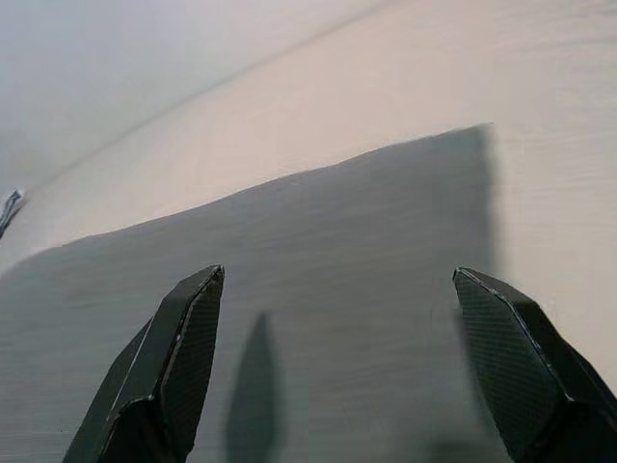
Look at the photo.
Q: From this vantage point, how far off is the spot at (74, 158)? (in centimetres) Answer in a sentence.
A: The camera sees the spot at (74, 158) at a depth of 86.9 cm.
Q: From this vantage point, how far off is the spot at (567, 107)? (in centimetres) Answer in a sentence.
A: The camera sees the spot at (567, 107) at a depth of 30.6 cm.
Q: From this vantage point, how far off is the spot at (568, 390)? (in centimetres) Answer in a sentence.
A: The camera sees the spot at (568, 390) at a depth of 6.7 cm.
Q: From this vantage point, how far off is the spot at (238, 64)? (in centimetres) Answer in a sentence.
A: The camera sees the spot at (238, 64) at a depth of 82.2 cm.
